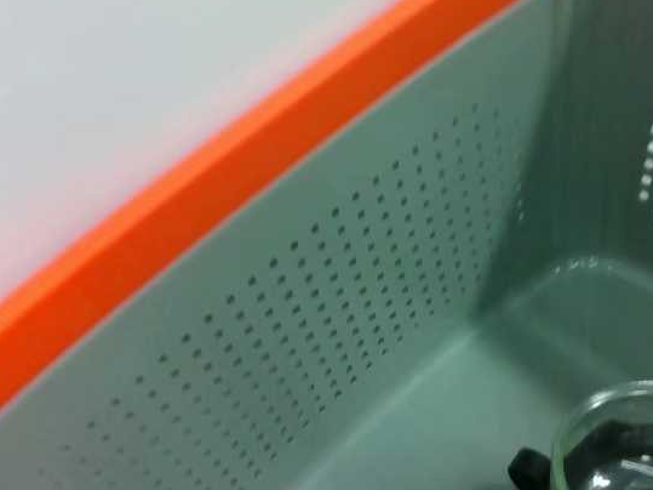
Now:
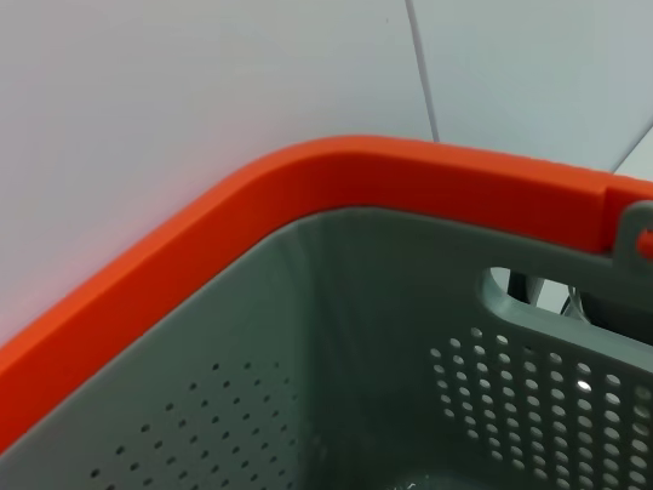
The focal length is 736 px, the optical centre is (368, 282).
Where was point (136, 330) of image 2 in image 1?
[434, 55]
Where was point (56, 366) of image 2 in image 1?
[378, 72]
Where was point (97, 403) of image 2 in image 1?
[394, 115]
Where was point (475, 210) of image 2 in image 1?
out of view
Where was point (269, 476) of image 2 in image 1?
[478, 226]
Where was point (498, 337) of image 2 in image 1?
out of view
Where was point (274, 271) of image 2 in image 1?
[540, 25]
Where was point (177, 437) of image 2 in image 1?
[432, 166]
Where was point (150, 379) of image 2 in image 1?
[431, 105]
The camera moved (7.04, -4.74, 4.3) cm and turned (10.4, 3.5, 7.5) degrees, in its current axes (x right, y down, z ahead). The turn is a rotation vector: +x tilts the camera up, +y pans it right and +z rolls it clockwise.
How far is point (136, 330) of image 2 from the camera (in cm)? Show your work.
In image 1: (434, 55)
Lens distortion: small
With the camera's turn undone = (434, 55) rotated by (-10.4, -3.5, -7.5) degrees = (367, 192)
Shift in x = 367 - 136 = 231 px
Pixels from centre = 367 - 368 = -1 px
Depth = (focal length * move right - pixels from centre * move ahead) / shift = (736 * 7.04 - (-1) * 4.3) / 231 = (5181.44 - (-4.3)) / 231 = 5185.74 / 231 = 22.4 cm
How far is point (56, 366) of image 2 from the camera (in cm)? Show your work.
In image 1: (378, 72)
Lens distortion: small
With the camera's turn undone = (378, 72) rotated by (-10.4, -3.5, -7.5) degrees = (315, 214)
Shift in x = 315 - 56 = 259 px
Pixels from centre = 315 - 368 = -53 px
Depth = (focal length * move right - pixels from centre * move ahead) / shift = (736 * 7.04 - (-53) * 4.3) / 259 = (5181.44 - (-227.9)) / 259 = 5409.34 / 259 = 20.9 cm
